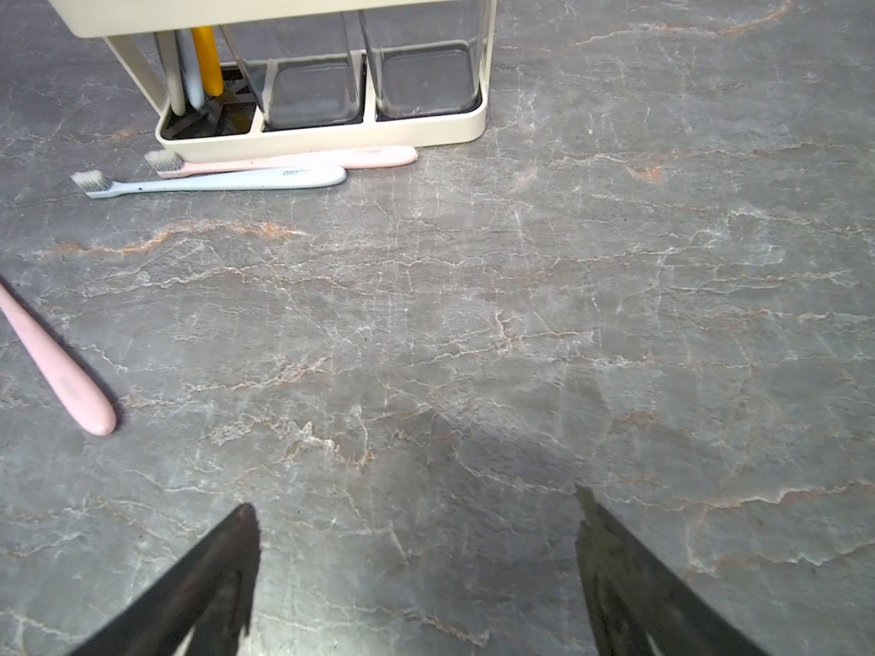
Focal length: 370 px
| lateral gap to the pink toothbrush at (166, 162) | Left by 17.3 cm |
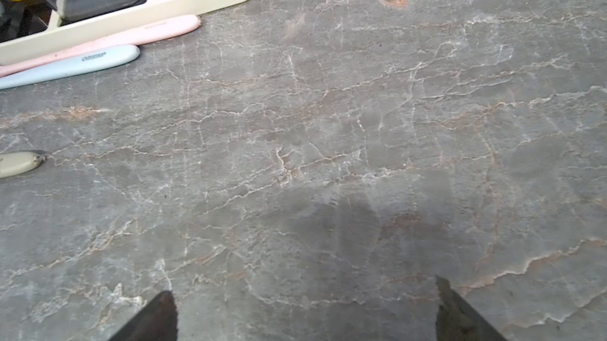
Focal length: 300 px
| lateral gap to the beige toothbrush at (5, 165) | Left by 19.7 cm |
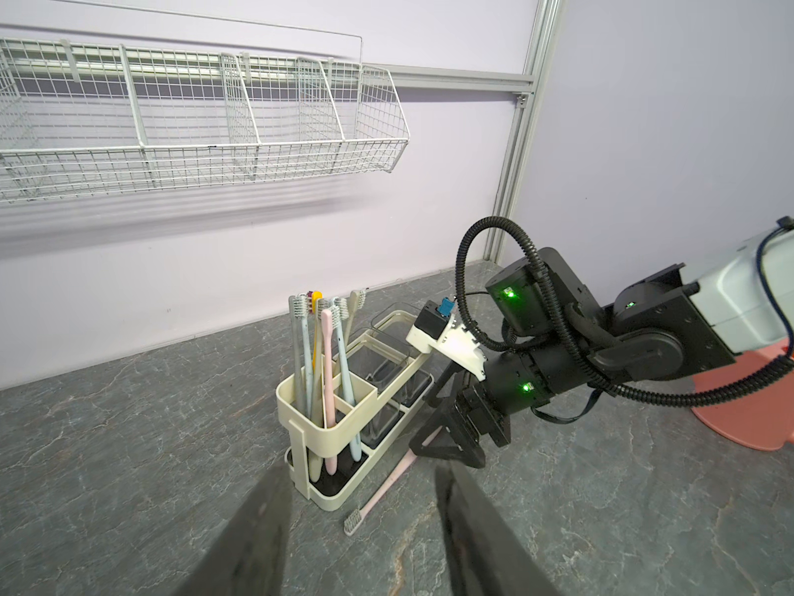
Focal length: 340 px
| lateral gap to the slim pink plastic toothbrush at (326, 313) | Left by 2.8 cm |
